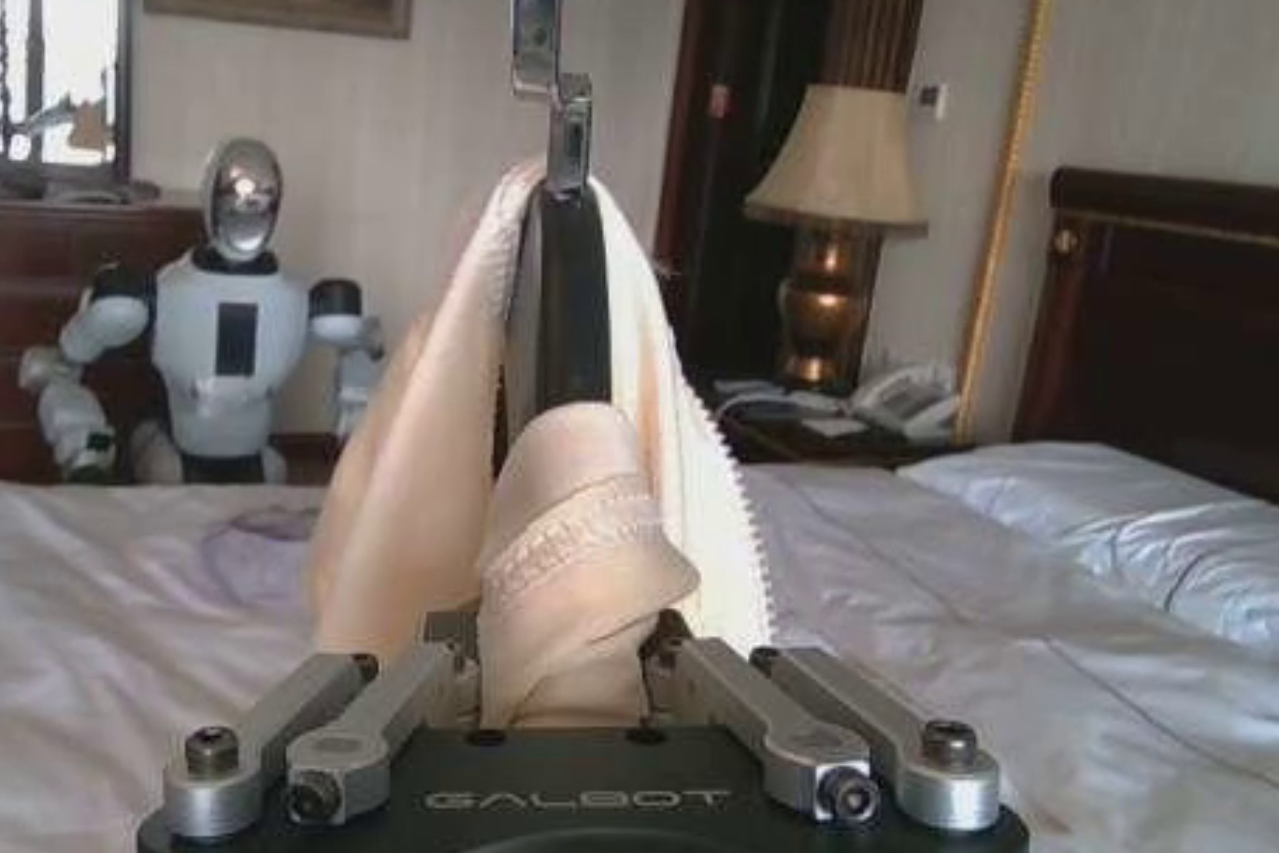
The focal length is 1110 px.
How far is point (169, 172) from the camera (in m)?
3.373
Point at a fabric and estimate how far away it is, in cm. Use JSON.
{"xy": [1269, 576], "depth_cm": 155.6}
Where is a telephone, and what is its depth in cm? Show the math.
Location: (912, 399)
Opposite edges: (851, 402), (957, 402)
Size in pixels = 957 - 851 = 106 px
Actual size ~ 22.5 cm
Distance = focal length * actual size / size in pixels = 1110 * 22.5 / 106 = 235.6 cm
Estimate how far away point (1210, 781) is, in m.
1.020
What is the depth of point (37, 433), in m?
2.959
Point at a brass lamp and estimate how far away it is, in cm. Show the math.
Location: (837, 183)
Opposite edges: (783, 329), (889, 90)
Size in pixels = sqrt((889 - 783)**2 + (329 - 90)**2) = 261 px
Actual size ~ 60.8 cm
Distance = focal length * actual size / size in pixels = 1110 * 60.8 / 261 = 258.6 cm
